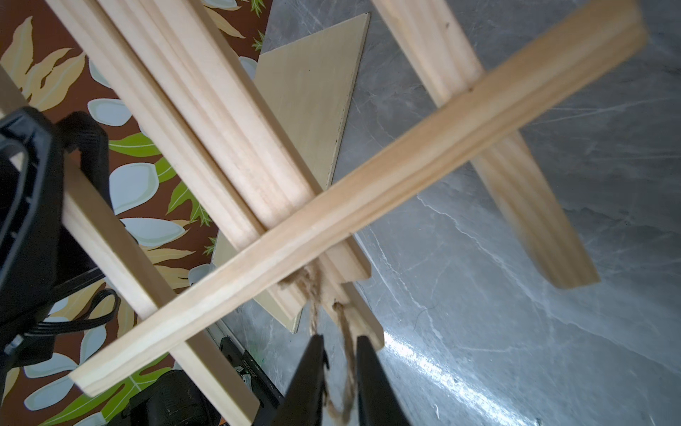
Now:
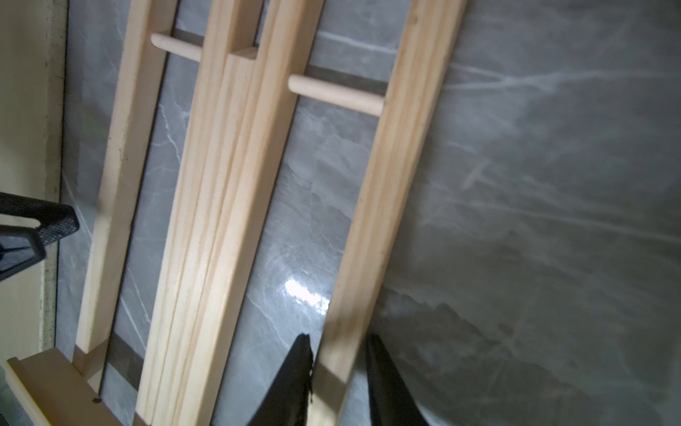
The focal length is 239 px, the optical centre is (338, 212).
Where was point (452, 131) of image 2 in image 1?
[575, 133]
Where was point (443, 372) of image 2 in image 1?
[591, 241]
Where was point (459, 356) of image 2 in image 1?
[599, 231]
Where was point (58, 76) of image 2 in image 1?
[338, 145]
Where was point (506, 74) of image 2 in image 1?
[599, 108]
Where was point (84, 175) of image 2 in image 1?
hidden
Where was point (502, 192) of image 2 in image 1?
[607, 152]
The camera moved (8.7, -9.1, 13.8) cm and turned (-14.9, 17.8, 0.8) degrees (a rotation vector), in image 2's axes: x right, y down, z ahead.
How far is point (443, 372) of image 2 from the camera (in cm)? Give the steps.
Same point in image 1: (591, 241)
Lens distortion: small, but non-square pixels can throw off triangulation
Depth by eye: about 8.9 cm
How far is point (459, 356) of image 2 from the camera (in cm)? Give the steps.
Same point in image 1: (599, 231)
Lens distortion: small, but non-square pixels can throw off triangulation
Depth by eye: about 8.6 cm
